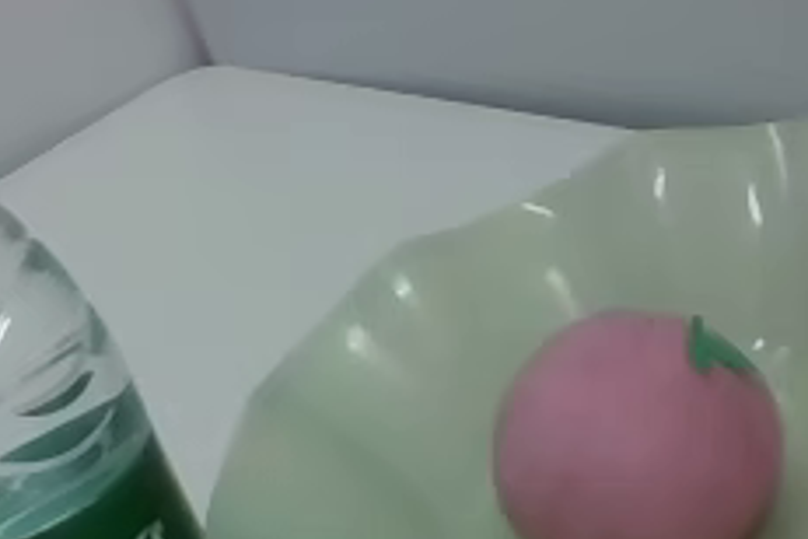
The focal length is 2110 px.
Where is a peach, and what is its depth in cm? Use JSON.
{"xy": [638, 453], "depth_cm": 45.3}
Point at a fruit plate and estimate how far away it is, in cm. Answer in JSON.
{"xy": [397, 481], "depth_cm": 51.8}
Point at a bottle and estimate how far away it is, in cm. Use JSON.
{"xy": [26, 537], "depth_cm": 44.1}
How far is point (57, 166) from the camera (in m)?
0.897
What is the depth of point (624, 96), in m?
0.708
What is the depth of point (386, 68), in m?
0.819
